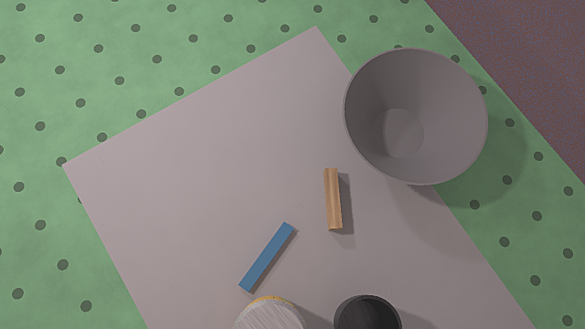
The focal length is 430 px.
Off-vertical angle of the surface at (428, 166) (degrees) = 36
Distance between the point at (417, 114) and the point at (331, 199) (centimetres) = 17.0
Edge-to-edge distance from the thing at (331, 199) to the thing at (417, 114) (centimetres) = 4.1
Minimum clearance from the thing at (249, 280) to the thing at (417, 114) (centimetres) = 12.1
